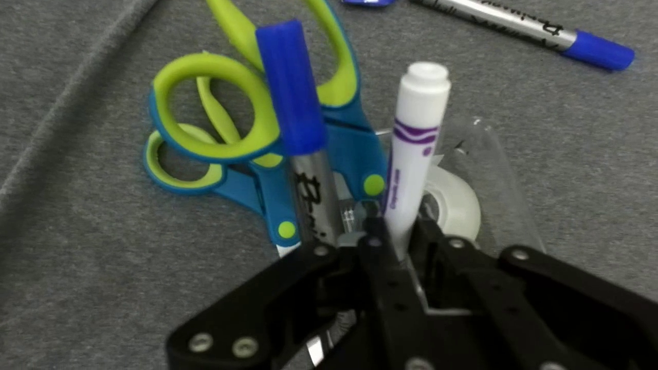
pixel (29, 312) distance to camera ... 20.5 cm
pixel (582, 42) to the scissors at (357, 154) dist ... 20.2 cm
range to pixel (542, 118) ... 26.2 cm
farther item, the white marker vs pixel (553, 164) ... pixel (553, 164)
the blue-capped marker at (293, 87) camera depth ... 12.8 cm
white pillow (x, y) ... not in frame
